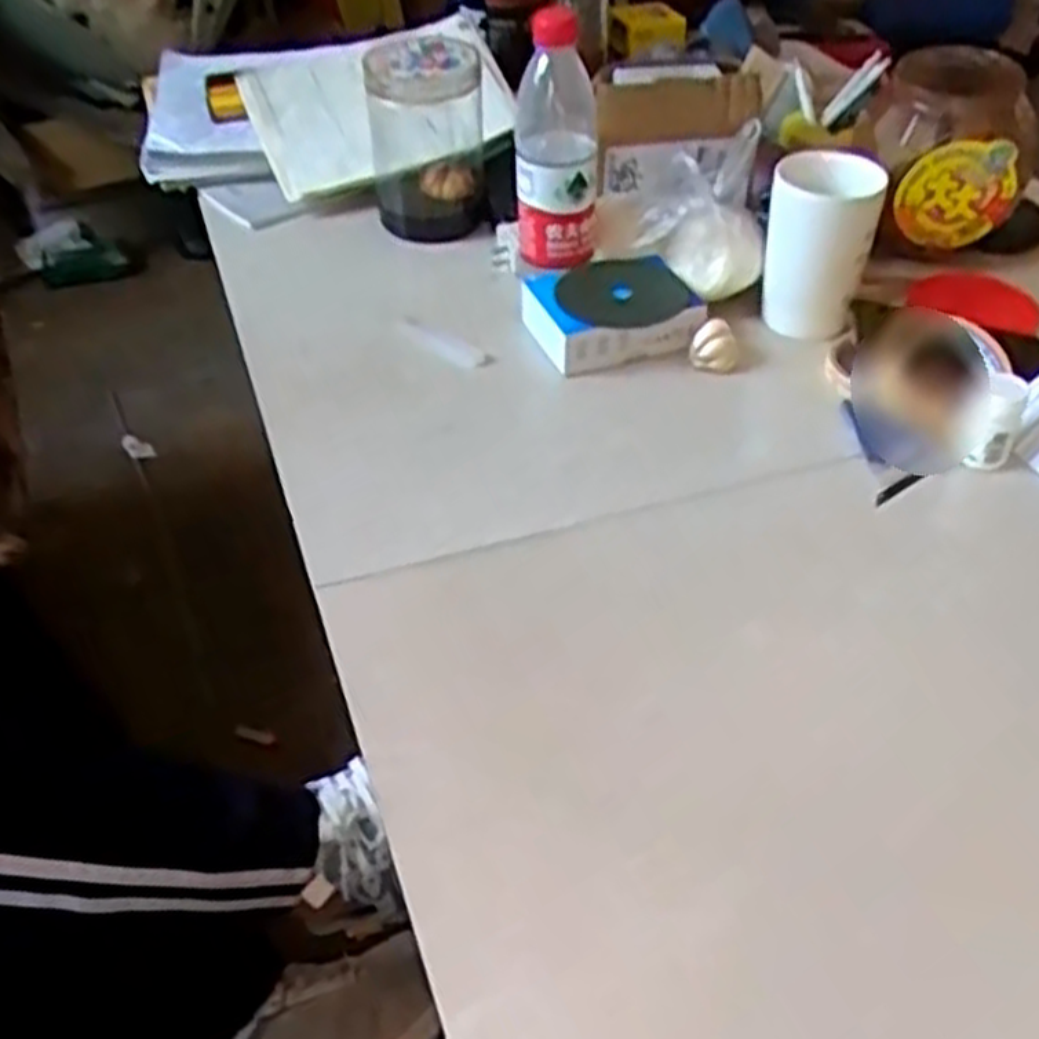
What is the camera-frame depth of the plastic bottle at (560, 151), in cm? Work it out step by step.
Edge pixels: (551, 5), (560, 269)
True span across the view ≈ 20.4 cm
Span in the image = √((560 - 551)² + (269 - 5)²) = 264 px
Focal length ≈ 1080 px
Depth = focal length · true span / span in the image = 1080 · 20.4 / 264 = 83.5 cm
